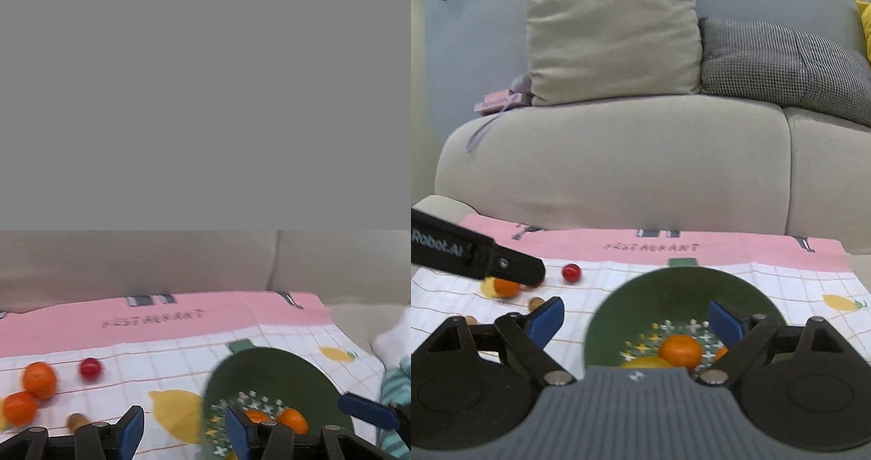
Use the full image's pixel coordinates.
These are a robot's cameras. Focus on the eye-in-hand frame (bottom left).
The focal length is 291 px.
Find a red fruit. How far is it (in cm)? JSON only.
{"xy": [90, 369], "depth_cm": 34.9}
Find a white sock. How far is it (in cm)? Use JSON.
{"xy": [397, 336], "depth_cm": 51.5}
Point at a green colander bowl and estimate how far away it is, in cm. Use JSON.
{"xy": [275, 379], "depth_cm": 37.0}
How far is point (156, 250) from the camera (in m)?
0.48
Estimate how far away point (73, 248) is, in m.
0.43
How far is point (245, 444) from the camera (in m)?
0.11
